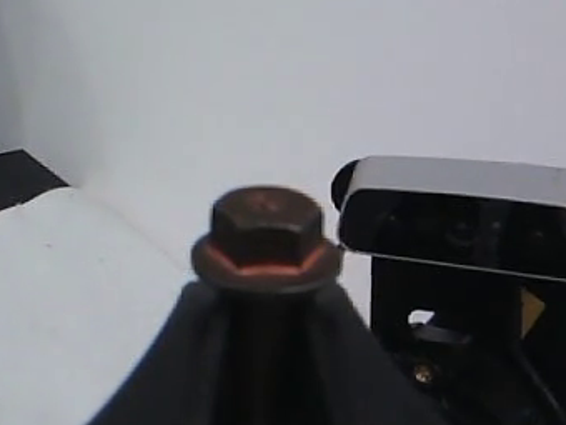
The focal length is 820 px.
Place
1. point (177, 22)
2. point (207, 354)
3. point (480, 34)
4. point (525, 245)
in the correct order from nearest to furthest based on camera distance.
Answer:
point (207, 354) → point (525, 245) → point (480, 34) → point (177, 22)

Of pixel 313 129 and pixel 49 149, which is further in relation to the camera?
pixel 49 149

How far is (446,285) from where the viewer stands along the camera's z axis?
0.251m

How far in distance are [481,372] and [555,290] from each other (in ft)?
0.107

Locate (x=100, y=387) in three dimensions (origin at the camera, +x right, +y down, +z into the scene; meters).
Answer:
(-0.131, 0.124, 0.610)

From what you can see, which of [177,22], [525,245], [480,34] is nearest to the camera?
[525,245]

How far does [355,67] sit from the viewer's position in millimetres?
666

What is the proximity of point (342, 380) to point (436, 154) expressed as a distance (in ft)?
1.919

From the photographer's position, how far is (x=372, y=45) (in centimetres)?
65.5

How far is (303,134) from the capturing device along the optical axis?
0.702 meters

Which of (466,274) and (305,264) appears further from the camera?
(466,274)

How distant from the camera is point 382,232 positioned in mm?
242

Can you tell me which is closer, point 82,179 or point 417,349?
point 417,349

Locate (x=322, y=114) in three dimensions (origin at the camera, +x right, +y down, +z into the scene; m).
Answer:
(0.033, -0.083, 0.691)

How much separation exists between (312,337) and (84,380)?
0.535 metres

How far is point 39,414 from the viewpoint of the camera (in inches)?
21.85

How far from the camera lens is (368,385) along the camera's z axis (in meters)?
0.090

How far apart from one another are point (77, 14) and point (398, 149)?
32.6 cm

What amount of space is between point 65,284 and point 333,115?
0.263m

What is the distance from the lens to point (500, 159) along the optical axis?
0.645 meters

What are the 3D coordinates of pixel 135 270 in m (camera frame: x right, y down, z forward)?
(-0.136, 0.053, 0.769)

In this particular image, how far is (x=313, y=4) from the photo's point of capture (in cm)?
66.0

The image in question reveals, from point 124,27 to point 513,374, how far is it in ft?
1.866
